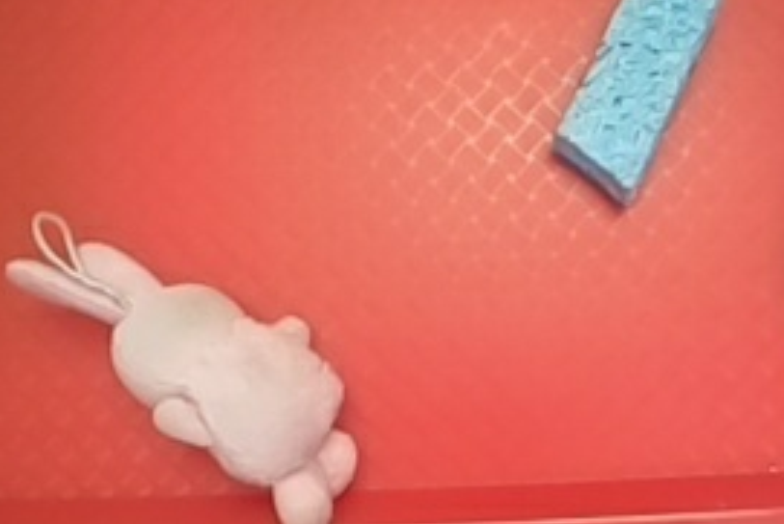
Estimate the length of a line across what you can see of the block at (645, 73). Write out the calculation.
True span: about 2.6 cm
Endpoints: (599, 50), (682, 91)
Span in the image = sqrt((682 - 599)^2 + (91 - 50)^2) = 93 px
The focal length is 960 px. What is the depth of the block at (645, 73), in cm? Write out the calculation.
Depth = focal length * true span / span in the image = 960 * 2.6 / 93 = 26.8 cm
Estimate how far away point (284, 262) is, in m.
0.274
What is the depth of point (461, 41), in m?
0.280
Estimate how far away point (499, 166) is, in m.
0.278
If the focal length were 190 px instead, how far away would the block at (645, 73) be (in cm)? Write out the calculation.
Depth = focal length * true span / span in the image = 190 * 2.6 / 93 = 5.3 cm
